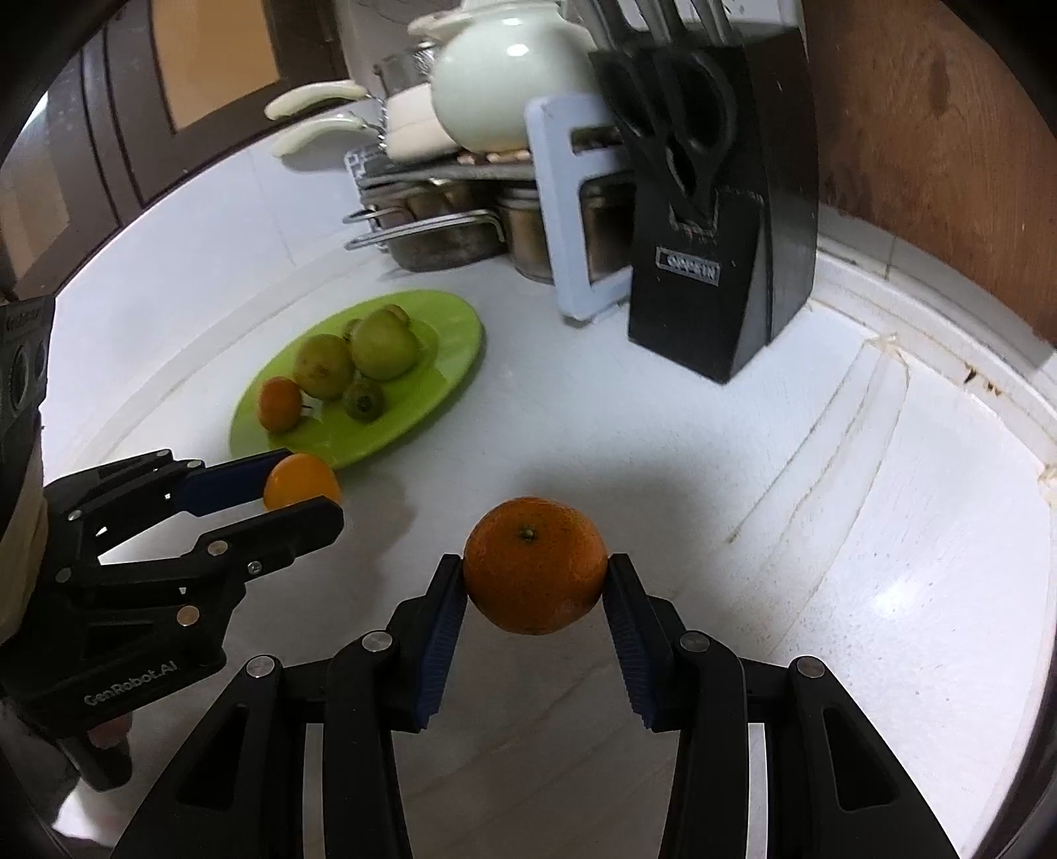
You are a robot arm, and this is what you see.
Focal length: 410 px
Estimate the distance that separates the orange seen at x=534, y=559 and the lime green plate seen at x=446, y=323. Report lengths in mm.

~249 mm

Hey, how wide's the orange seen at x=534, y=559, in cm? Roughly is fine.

~4 cm

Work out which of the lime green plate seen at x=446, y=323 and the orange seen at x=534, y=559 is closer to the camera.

the orange

